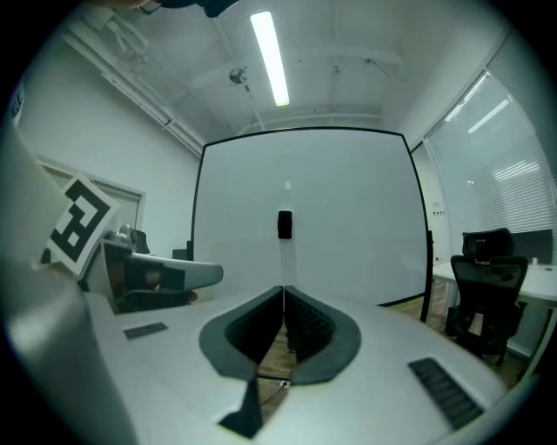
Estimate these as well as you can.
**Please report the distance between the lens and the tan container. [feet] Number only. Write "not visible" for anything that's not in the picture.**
not visible

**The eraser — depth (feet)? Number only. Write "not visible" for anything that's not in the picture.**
1.6

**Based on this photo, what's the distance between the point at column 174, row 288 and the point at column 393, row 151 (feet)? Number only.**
2.9

